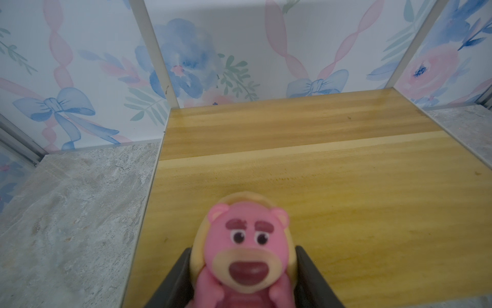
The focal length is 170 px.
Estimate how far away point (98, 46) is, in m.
0.29
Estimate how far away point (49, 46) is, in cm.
28.3
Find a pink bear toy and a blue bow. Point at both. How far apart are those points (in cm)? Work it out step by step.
Pink bear toy: pixel (246, 274), depth: about 6.3 cm
Blue bow: pixel (301, 88), depth: about 40.0 cm
Difference across the image: about 23.3 cm
Depth difference = 40.0 - 6.3 = 33.7 cm
Distance = sqrt(difference across the image^2 + depth difference^2) = sqrt(23.3^2 + 33.7^2) = 41.0 cm
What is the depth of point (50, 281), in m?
0.25
